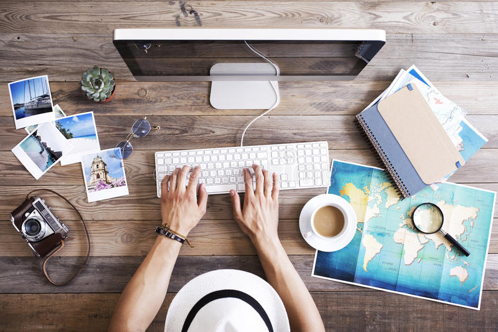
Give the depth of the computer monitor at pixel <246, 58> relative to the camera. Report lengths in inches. 30.9in
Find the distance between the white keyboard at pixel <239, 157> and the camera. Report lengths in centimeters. 91.2cm
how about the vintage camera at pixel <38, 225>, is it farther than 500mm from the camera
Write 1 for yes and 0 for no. 1
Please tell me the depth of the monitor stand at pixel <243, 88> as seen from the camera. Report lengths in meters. 0.938m
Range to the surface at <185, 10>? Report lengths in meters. 0.978m
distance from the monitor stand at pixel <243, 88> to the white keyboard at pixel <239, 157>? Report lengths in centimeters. 17.9cm
